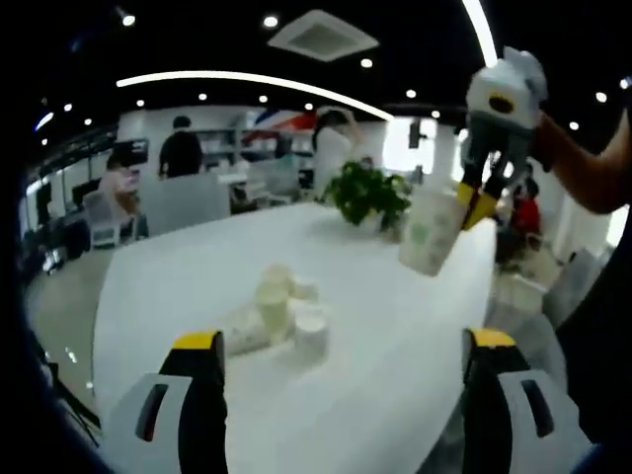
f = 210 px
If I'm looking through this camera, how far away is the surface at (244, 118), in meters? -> Approximately 4.226 m.
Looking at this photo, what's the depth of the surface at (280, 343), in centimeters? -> I'd estimate 36.4 cm.
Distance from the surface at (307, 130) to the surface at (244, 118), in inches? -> 77.8 in or so.
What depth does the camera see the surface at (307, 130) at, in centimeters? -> That's 555.3 cm.
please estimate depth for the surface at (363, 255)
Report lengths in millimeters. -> Depth: 744 mm.
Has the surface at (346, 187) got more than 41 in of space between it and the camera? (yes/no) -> no
